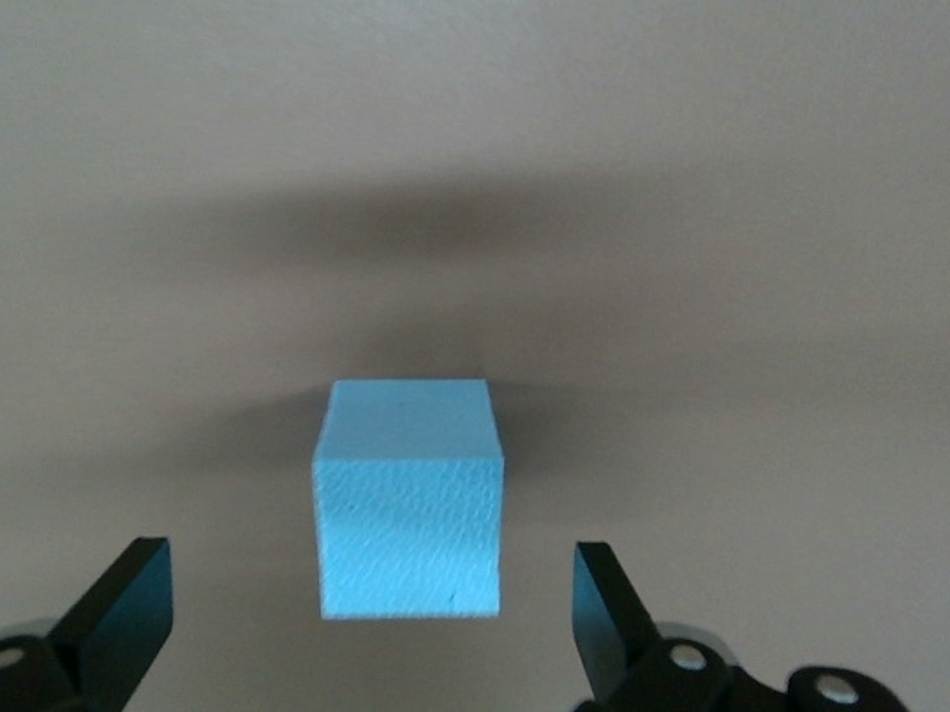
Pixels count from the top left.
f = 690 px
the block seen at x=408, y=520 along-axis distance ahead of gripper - 0.049 metres
